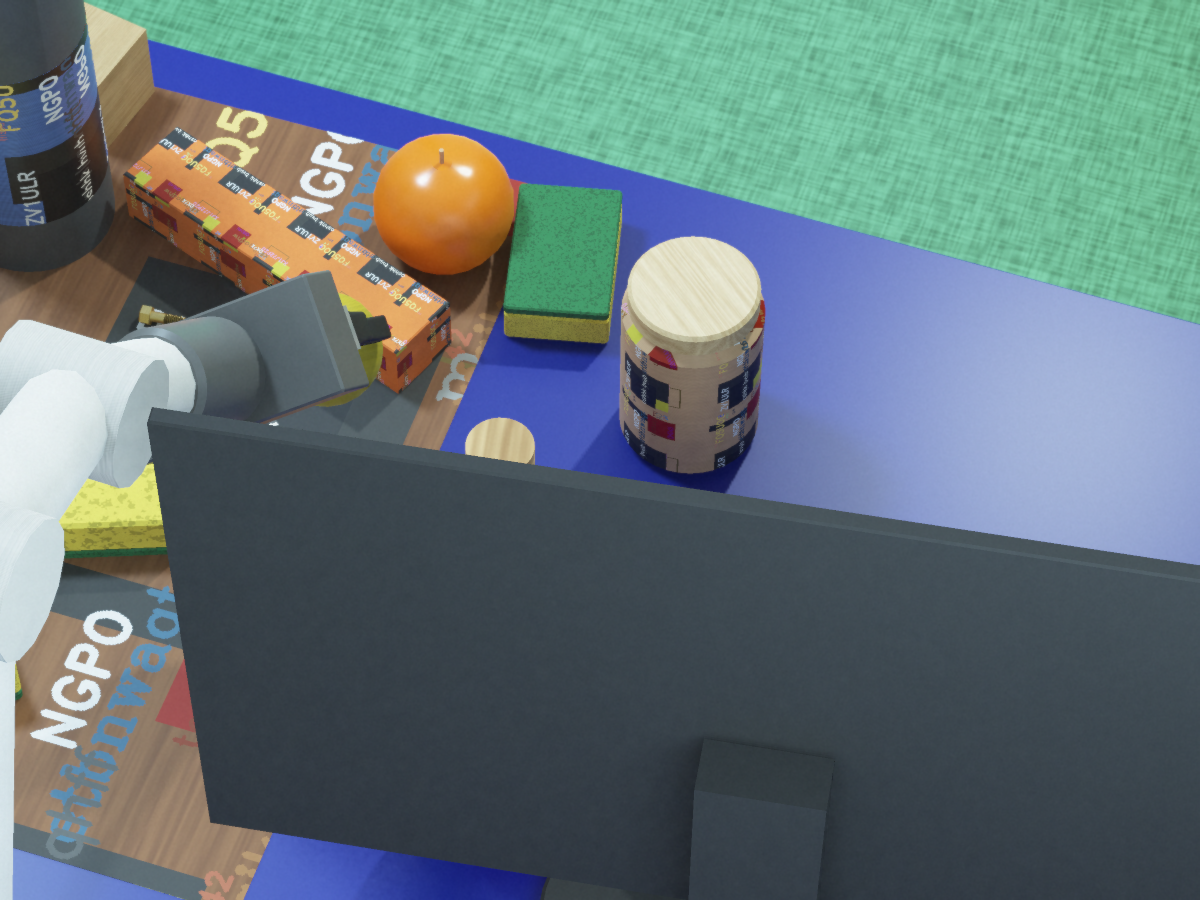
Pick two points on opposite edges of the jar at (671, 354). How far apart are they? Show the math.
True size: about 7.2 cm
Endpoints: (620, 353), (761, 356)
Apparent size = sqrt((761 - 620)^2 + (356 - 353)^2) = 141 px
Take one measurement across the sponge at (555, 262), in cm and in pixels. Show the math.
True size: about 5.8 cm
Endpoints: (510, 257), (616, 269)
Apparent size = sqrt((616 - 510)^2 + (269 - 257)^2) = 107 px
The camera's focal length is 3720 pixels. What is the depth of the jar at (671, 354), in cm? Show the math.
Depth = focal length * true size / apparent size = 3720 * 7.2 / 141 = 190.0 cm
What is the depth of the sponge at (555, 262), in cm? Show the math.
Depth = focal length * true size / apparent size = 3720 * 5.8 / 107 = 201.6 cm
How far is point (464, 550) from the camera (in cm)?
146.7
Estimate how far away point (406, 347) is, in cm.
197.2
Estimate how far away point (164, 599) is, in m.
1.92
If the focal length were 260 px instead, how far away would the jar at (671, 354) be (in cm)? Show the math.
Depth = focal length * true size / apparent size = 260 * 7.2 / 141 = 13.3 cm
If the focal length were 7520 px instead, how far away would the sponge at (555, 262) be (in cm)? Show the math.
Depth = focal length * true size / apparent size = 7520 * 5.8 / 107 = 407.6 cm
